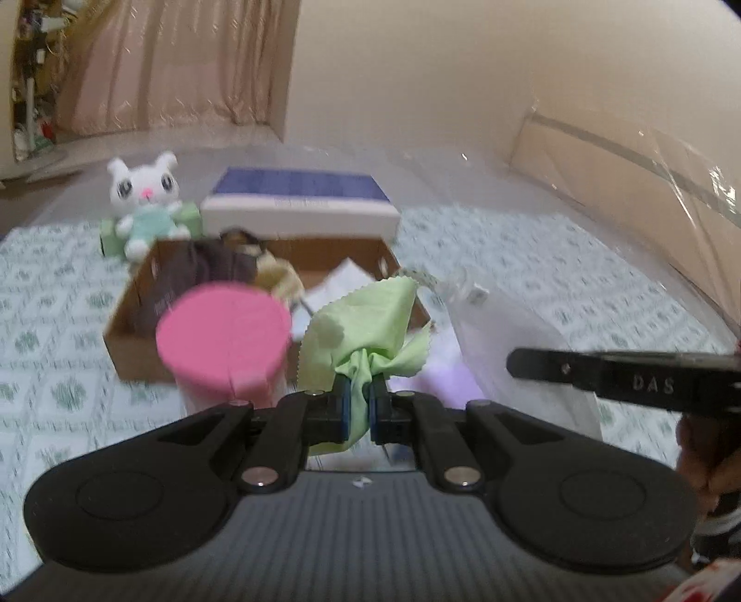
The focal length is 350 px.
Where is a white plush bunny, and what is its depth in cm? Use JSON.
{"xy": [145, 193], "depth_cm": 44.3}
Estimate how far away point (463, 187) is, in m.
1.066
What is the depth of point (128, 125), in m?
1.512
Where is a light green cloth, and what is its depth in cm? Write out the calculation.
Pixel: (353, 337)
Opposite edges: (298, 377), (427, 352)
Apparent span = √((427 - 298)² + (377 - 352)²) = 131 px
Actual span ≈ 6.0 cm
Distance from the camera = focal length × actual span / apparent span = 350 × 6.0 / 131 = 16.0 cm
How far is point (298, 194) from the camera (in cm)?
62.9
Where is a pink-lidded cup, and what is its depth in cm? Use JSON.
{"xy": [225, 337], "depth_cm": 20.4}
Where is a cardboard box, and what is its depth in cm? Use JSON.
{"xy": [135, 358], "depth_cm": 27.7}
